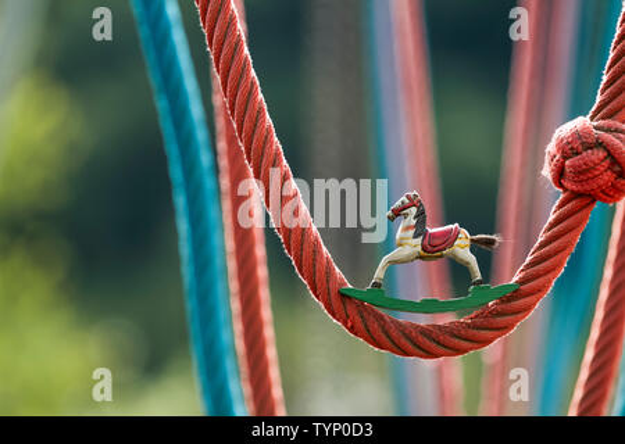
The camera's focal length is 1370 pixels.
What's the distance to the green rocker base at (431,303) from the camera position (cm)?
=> About 68.0 centimetres.
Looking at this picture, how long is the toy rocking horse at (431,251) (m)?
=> About 0.089 metres.
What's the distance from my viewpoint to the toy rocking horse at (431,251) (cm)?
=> About 69.0 centimetres.
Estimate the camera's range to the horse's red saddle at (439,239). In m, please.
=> About 0.689 metres.
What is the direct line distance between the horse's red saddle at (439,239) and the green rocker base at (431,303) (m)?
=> About 0.033 metres.
